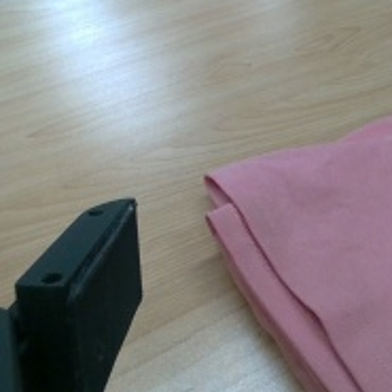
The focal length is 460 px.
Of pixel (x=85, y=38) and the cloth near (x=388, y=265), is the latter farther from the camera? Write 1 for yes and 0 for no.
0
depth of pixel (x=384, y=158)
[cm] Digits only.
22.1
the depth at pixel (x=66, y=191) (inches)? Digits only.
10.3
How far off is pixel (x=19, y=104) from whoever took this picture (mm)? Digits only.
322
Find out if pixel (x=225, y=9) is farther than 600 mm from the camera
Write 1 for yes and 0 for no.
0
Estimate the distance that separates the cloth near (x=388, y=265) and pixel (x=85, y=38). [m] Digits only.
0.296
